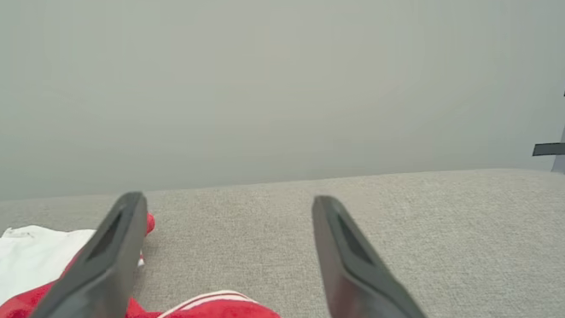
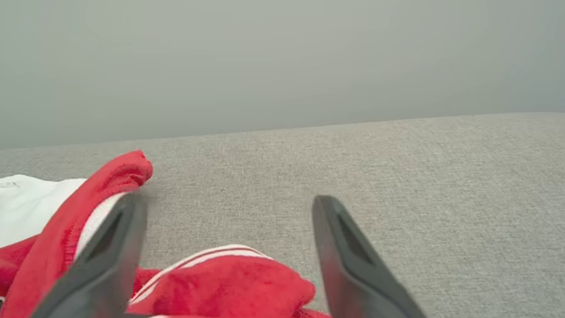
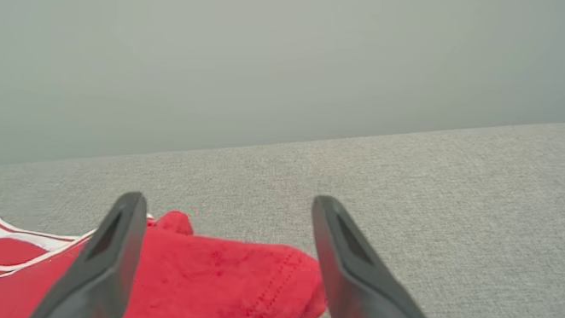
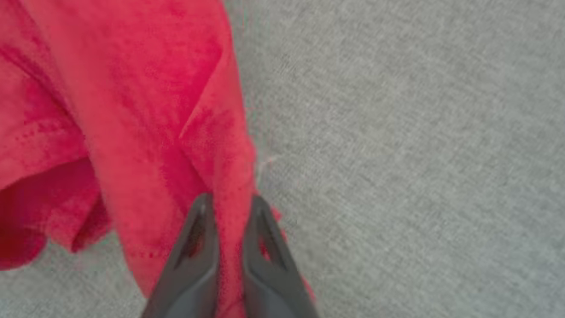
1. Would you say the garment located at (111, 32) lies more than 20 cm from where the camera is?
No.
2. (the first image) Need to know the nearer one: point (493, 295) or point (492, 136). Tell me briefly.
point (493, 295)
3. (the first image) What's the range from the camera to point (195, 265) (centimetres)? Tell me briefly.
Maybe 32 cm.
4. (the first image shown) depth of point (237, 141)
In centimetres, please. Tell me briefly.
Maybe 66 cm.
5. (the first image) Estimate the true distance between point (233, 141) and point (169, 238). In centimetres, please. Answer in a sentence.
I get 32 cm.
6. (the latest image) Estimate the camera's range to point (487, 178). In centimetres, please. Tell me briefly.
About 16 cm.
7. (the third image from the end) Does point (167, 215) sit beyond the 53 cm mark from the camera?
No.
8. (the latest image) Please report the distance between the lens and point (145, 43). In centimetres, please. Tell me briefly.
12 cm, roughly.
